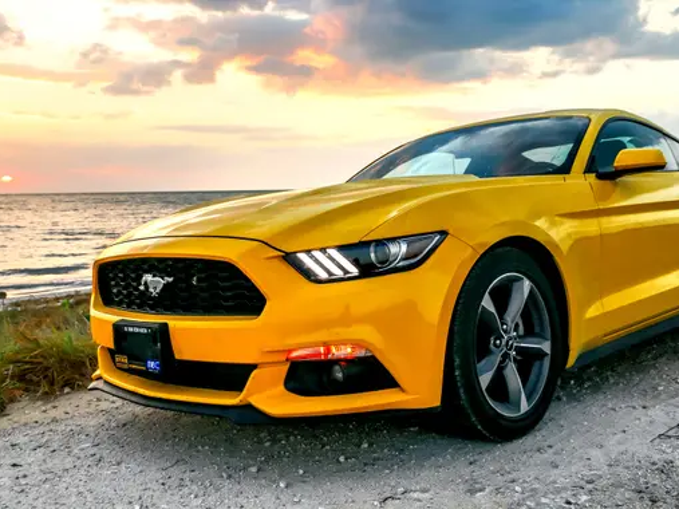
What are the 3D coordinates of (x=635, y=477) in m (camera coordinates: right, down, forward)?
(1.05, 0.79, 2.48)

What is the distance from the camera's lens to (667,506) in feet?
7.35

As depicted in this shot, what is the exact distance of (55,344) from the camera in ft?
14.8

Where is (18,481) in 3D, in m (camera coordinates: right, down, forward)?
(-1.30, 0.92, 2.88)

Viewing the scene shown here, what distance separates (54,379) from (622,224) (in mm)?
3379

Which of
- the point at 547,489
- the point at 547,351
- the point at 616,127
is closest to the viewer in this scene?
the point at 547,489

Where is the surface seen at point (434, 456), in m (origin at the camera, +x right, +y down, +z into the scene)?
(0.38, 0.81, 2.81)

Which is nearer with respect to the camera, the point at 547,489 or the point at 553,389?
the point at 547,489

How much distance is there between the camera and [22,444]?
11.0 ft

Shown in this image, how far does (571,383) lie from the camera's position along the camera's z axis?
3.74 meters

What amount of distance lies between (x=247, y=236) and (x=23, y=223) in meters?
57.1

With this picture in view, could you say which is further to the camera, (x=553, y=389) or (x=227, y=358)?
(x=553, y=389)

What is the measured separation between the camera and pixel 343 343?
96.4 inches

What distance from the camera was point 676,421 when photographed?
120 inches

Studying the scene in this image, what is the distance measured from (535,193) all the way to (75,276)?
2065 centimetres

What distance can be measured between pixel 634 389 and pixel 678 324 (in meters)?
0.64

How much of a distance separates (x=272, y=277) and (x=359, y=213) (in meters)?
0.42

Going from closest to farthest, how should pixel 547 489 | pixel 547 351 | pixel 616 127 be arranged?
pixel 547 489 → pixel 547 351 → pixel 616 127

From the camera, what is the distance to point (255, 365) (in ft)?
8.22

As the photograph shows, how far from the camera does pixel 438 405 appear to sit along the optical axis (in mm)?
2608

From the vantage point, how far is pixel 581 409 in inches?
130

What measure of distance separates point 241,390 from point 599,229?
6.18 feet

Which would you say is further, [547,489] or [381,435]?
[381,435]
